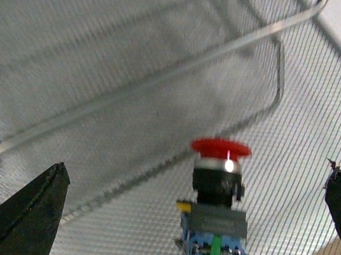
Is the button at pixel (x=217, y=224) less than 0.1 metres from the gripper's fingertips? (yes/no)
yes
